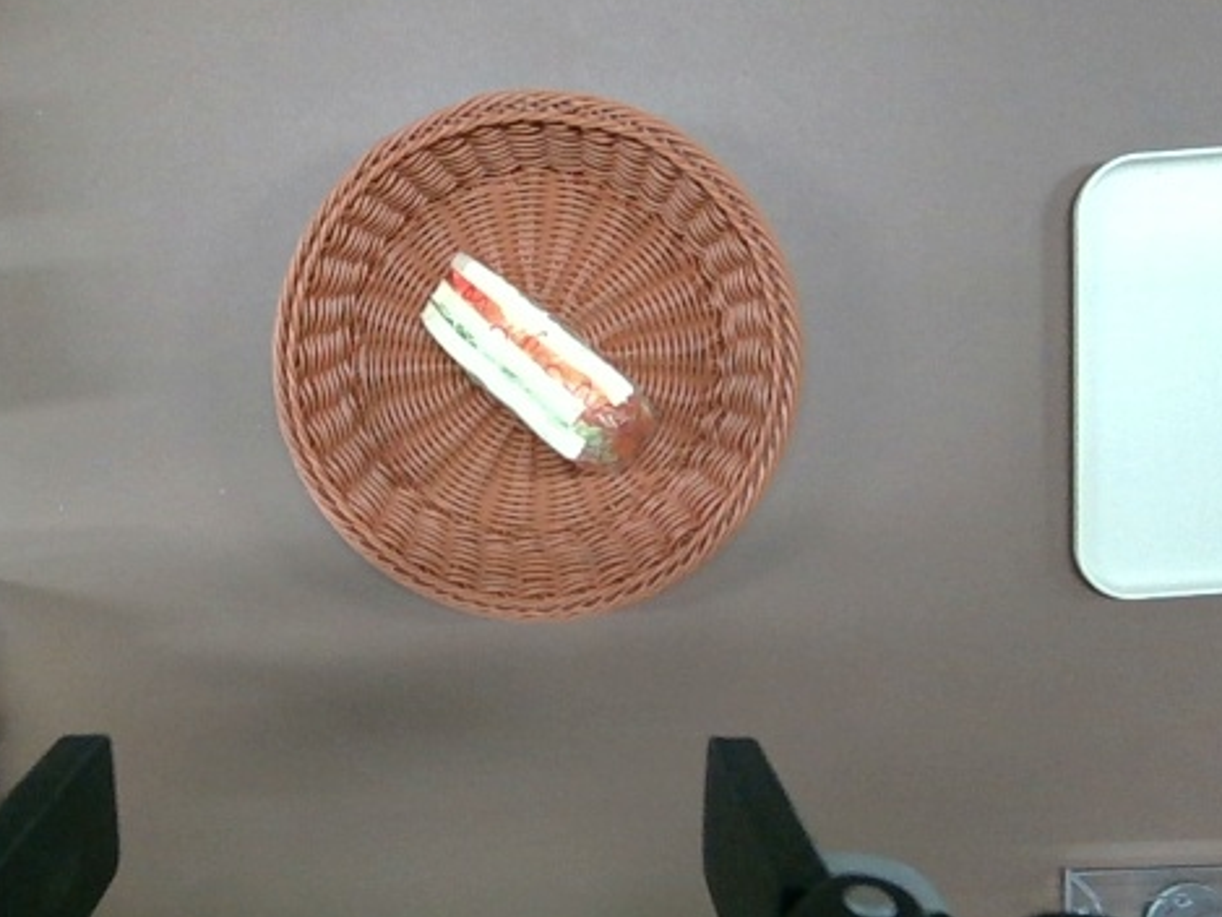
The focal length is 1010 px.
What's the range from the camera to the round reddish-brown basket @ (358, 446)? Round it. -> Around 60 centimeters.
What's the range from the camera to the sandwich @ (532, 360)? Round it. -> Around 52 centimeters.
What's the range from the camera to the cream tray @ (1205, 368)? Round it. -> Around 60 centimeters.
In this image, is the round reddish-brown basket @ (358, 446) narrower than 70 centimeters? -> Yes.
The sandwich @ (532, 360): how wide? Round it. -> About 5 centimeters across.
